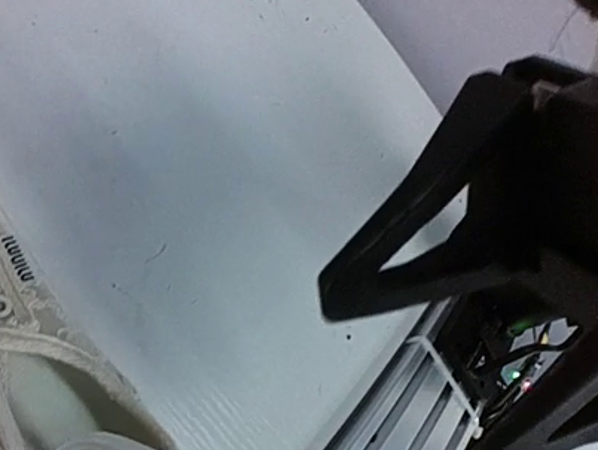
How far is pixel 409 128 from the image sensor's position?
0.477 metres

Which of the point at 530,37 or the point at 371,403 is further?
the point at 530,37

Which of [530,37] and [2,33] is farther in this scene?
[530,37]

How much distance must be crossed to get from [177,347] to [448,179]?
17.9 cm

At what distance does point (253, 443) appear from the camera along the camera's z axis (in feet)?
0.830

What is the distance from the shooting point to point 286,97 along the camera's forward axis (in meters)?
0.378

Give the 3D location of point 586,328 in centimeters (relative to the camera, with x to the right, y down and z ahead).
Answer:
(8.9, 3.0, 13.6)

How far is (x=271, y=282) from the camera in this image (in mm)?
302

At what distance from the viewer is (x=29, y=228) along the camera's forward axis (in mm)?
221

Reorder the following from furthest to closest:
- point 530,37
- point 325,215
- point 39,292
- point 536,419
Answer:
1. point 530,37
2. point 325,215
3. point 39,292
4. point 536,419

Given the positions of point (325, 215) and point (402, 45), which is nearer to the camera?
point (325, 215)

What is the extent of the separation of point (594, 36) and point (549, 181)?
42.4cm

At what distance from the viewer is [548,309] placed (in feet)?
1.257

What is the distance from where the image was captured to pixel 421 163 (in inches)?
4.76

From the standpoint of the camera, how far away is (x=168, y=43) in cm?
32.6

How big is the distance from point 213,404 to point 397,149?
29.0cm

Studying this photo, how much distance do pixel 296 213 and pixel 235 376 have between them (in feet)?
0.395

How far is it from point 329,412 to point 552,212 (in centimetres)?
19.9

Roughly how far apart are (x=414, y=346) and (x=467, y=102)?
25.7 centimetres

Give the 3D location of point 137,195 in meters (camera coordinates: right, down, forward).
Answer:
(-0.088, -0.016, 0.267)

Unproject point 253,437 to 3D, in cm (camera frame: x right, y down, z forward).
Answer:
(-2.3, 11.3, 25.4)

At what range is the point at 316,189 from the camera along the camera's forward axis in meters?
0.359

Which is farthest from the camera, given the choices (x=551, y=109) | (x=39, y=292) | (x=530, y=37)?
(x=530, y=37)
